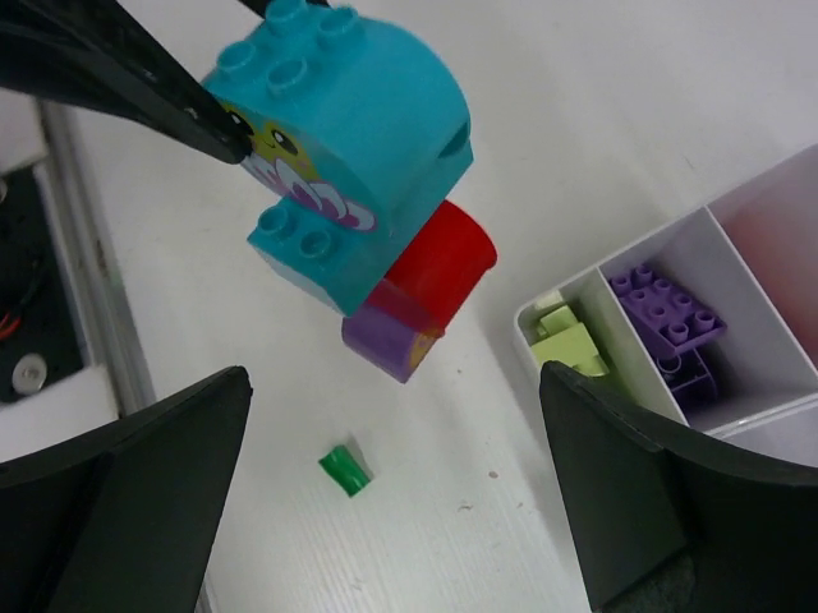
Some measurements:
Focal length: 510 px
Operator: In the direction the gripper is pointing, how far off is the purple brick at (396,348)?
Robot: around 1.6 centimeters
